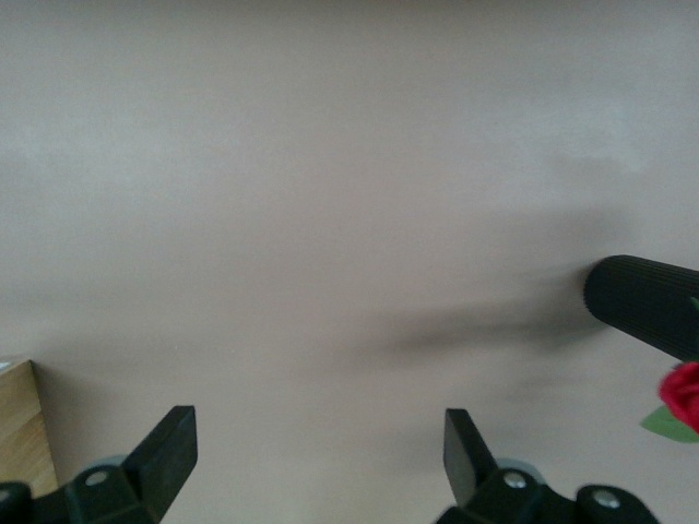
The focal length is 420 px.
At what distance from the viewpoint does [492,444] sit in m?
0.603

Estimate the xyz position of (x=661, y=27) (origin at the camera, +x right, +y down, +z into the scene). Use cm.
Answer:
(37.9, -29.0, 51.5)

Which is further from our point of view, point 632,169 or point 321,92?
point 632,169

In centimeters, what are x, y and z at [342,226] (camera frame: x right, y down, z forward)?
(-1.3, -4.8, 54.1)

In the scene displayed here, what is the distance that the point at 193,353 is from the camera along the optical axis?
0.562 m

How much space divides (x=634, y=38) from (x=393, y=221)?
36.9 centimetres

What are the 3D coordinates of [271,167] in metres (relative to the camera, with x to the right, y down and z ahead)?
(-0.100, -0.120, 0.524)

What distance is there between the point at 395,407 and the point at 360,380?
64mm

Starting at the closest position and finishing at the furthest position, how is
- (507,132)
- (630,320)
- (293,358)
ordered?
(630,320) < (507,132) < (293,358)

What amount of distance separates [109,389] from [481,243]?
1.751 feet

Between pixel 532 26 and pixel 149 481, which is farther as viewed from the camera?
pixel 532 26

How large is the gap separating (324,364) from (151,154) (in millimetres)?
347

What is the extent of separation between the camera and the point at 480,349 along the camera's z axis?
0.577 meters

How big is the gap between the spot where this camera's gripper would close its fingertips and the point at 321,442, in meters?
0.470

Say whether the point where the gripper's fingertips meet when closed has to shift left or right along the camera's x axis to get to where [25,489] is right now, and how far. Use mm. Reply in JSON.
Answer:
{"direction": "left", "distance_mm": 89}

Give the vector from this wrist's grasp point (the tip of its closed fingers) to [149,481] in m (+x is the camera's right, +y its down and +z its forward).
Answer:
(-0.046, 0.001, -0.048)

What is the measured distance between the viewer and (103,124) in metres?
0.508

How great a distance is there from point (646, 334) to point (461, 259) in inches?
8.64

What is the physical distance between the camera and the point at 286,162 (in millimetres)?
524

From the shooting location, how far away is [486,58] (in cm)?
51.2

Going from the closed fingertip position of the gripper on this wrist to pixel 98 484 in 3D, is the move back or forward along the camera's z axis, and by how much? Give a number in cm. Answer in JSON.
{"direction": "back", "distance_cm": 5.3}

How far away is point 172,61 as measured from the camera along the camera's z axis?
0.498 meters

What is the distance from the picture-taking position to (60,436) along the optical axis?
0.575 meters

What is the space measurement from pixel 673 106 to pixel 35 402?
35.91 inches

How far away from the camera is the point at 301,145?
52.1cm

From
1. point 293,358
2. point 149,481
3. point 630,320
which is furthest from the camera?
point 293,358

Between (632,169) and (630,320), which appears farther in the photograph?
(632,169)
